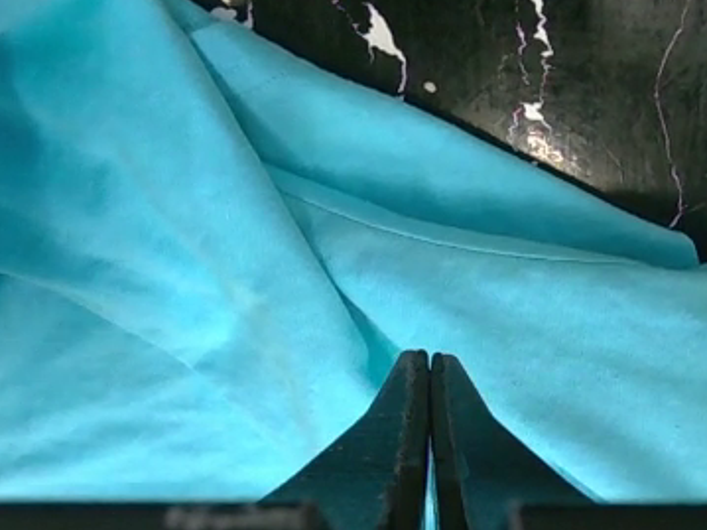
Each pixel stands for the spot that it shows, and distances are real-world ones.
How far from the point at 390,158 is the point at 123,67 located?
7.0cm

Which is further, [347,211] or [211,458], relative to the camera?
[211,458]

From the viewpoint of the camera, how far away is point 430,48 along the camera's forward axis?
7.91 inches

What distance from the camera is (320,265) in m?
0.206

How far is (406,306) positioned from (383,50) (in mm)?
68

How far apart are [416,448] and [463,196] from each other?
0.124 metres

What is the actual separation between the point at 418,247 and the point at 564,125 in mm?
52

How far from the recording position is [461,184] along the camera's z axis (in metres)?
0.209

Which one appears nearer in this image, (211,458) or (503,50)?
(503,50)

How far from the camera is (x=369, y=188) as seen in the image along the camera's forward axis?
0.213 metres

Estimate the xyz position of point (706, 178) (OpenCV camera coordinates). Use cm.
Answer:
(9.8, -2.4, 20.5)

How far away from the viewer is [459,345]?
20.2 cm

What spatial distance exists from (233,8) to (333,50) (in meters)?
0.028

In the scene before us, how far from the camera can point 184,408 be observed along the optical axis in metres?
0.276

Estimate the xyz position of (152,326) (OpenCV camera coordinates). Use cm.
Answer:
(-6.1, 1.9, 24.4)

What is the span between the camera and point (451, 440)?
0.097 meters

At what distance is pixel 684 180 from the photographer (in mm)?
206

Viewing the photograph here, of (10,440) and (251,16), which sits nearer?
(251,16)

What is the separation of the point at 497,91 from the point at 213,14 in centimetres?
7.7

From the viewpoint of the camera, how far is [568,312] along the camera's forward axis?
198 millimetres

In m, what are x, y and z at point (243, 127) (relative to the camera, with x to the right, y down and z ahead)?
(-0.028, -0.036, 0.206)
